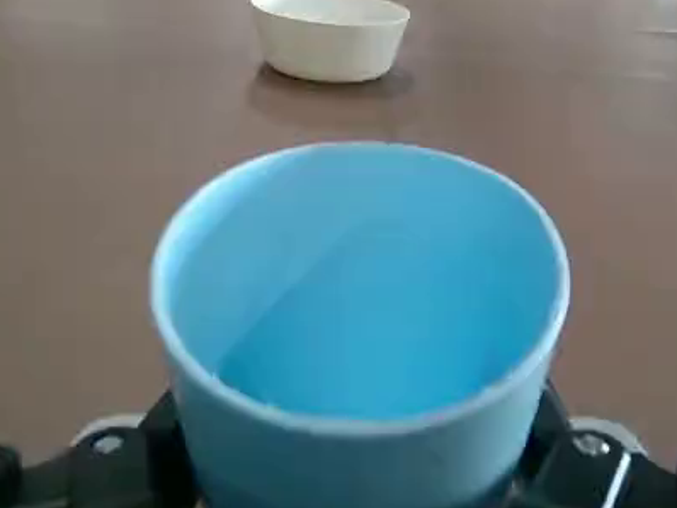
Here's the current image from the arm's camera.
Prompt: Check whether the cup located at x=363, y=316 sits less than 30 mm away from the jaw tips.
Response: Yep

